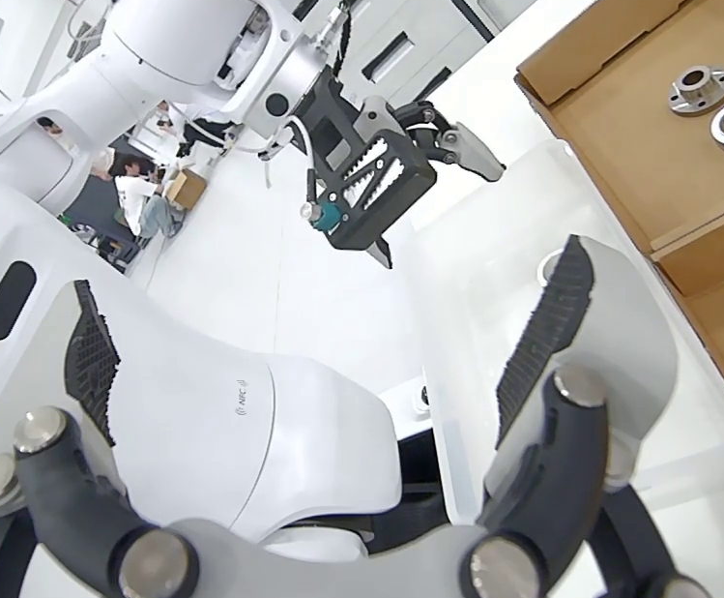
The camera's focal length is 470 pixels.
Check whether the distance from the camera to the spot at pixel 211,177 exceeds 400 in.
No.
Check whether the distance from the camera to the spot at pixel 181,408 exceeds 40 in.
No.
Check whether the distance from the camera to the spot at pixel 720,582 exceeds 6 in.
Yes.
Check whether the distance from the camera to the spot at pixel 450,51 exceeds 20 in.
Yes.
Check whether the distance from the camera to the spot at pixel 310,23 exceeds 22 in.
Yes.
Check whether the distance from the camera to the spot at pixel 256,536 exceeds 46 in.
No.
